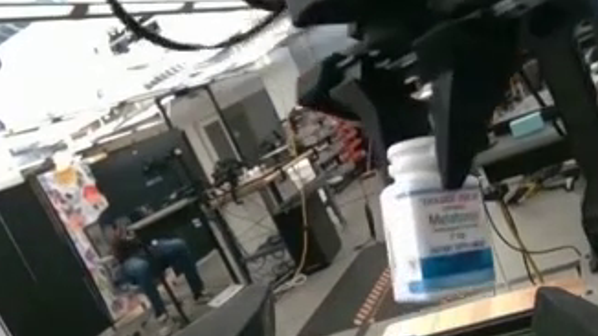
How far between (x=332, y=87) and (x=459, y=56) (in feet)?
0.309

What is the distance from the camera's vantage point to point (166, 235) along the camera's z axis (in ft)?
13.943

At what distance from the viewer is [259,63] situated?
16.038ft

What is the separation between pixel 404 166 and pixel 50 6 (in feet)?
13.409

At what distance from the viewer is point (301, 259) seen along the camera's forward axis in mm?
4366

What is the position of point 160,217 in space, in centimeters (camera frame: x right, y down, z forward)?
(-94.8, 34.9, 420.8)

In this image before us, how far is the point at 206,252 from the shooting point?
4386mm

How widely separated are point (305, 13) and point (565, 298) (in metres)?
0.247

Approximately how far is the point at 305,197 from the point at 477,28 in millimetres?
4116

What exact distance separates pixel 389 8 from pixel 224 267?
430.5 cm

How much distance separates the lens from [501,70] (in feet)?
1.001

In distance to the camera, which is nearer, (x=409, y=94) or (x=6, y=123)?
(x=409, y=94)

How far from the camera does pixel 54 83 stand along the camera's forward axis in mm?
4828

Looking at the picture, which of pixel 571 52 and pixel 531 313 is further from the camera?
pixel 531 313

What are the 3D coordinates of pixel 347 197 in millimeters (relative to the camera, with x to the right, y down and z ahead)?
(432, 258, 5160)

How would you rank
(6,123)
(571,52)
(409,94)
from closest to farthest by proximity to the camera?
(409,94) < (571,52) < (6,123)

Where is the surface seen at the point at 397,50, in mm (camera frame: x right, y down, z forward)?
(57, -67, 343)

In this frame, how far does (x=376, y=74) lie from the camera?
35.5 centimetres

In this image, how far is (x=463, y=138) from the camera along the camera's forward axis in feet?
0.974

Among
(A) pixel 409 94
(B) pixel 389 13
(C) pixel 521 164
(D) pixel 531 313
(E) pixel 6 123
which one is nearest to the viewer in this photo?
(B) pixel 389 13

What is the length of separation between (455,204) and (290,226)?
415.5cm

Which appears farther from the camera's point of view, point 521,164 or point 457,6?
point 521,164

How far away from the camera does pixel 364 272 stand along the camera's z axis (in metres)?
3.881
